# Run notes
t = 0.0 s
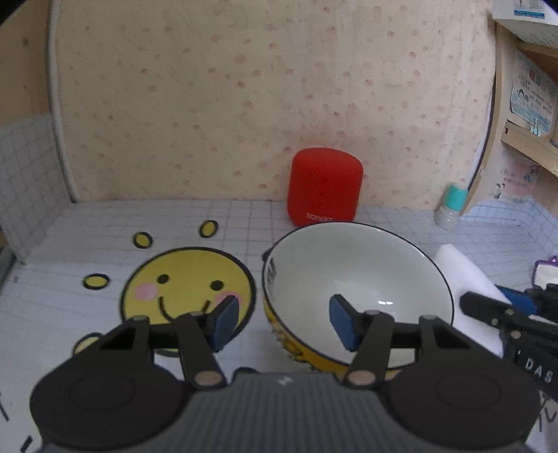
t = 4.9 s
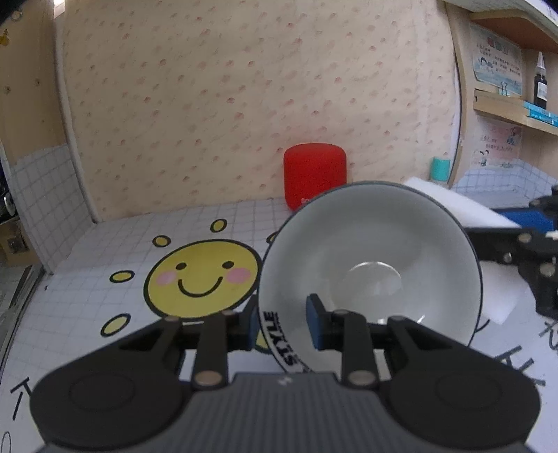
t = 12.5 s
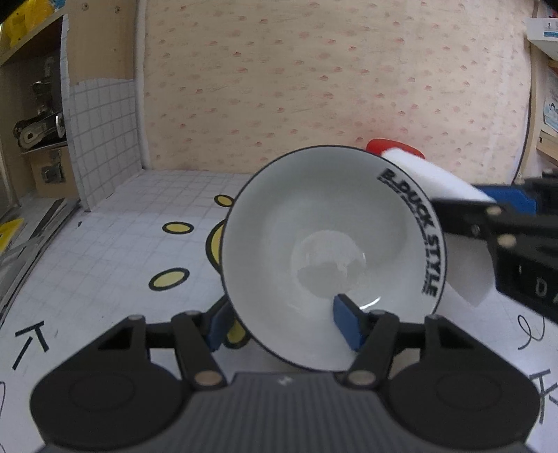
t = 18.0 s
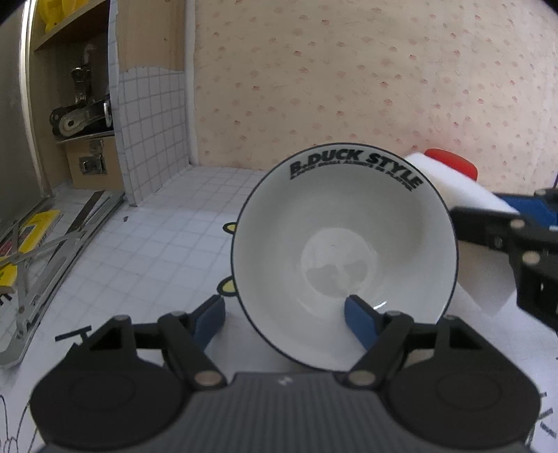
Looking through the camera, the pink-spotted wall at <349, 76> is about 0.270 metres away.
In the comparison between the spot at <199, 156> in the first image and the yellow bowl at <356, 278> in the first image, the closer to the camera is the yellow bowl at <356, 278> in the first image.
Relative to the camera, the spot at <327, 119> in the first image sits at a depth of 0.274 metres.
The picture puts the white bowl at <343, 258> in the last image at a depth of 0.159 metres.
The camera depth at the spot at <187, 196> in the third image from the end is 0.366 metres.
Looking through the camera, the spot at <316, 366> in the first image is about 0.109 metres away.
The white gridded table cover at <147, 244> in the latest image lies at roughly 0.217 metres from the camera.
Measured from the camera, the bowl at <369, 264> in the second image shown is 0.156 metres away.
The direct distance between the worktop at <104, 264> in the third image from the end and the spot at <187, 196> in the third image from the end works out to 0.161 metres.
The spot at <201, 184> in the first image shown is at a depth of 0.318 metres.
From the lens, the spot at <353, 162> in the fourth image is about 0.131 metres away.
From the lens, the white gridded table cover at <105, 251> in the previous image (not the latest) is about 0.202 metres away.
